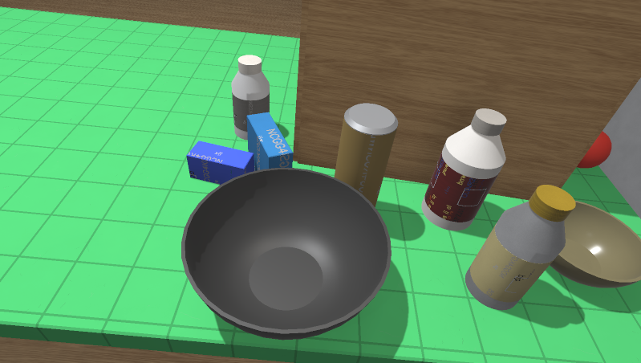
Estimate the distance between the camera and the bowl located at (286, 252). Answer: Roughly 39.8 centimetres from the viewpoint.
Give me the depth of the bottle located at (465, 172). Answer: 39.5 centimetres from the camera.
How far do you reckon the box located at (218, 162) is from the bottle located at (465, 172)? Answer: It comes to 27.5 centimetres.
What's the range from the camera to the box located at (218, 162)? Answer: It's roughly 44.5 centimetres from the lens.
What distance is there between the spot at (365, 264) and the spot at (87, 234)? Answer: My estimate is 29.2 centimetres.
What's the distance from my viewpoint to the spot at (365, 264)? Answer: Its depth is about 36.0 centimetres.
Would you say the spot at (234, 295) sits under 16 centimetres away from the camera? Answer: No.
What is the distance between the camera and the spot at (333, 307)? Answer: I'd estimate 34.4 centimetres.
